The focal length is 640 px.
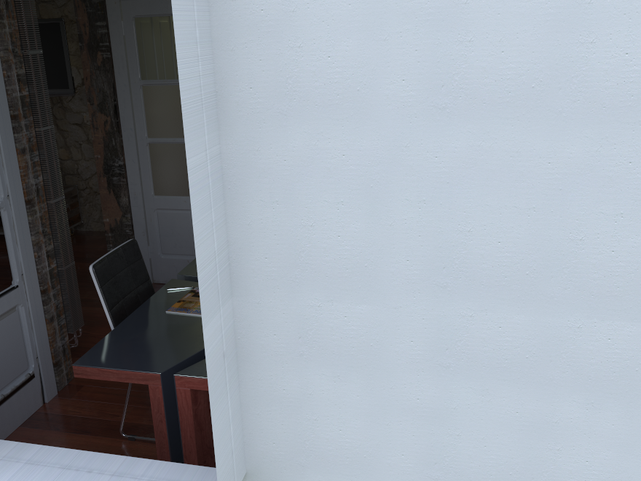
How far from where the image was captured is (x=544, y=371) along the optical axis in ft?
5.39

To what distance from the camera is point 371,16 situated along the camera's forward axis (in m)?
1.46

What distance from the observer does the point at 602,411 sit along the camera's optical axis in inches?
64.7

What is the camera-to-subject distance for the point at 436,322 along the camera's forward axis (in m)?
1.66

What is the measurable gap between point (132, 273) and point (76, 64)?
143 inches

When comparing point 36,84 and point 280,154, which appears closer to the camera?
point 280,154

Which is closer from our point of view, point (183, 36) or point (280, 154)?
point (183, 36)

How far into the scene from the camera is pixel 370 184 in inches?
62.4

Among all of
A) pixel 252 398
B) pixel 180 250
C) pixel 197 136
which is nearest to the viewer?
pixel 197 136

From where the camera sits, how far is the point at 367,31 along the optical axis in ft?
4.82

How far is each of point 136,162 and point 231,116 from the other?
3.51 metres

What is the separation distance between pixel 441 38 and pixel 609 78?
0.37 meters

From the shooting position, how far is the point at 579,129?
4.72 ft

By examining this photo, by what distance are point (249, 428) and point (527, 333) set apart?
84 cm

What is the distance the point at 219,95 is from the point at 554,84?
2.59 ft

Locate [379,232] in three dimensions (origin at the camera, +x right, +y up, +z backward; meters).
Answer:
(0.15, 0.02, -1.62)

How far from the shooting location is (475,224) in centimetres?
156

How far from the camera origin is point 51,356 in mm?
3638

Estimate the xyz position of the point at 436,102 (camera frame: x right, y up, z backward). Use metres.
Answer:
(0.27, 0.32, -1.49)

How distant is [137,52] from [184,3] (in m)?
3.51

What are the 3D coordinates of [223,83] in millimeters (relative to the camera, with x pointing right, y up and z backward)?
(-240, 390, -1584)

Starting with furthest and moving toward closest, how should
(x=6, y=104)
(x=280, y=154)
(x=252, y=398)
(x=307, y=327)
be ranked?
(x=6, y=104) > (x=252, y=398) > (x=307, y=327) > (x=280, y=154)

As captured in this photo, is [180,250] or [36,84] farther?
[180,250]
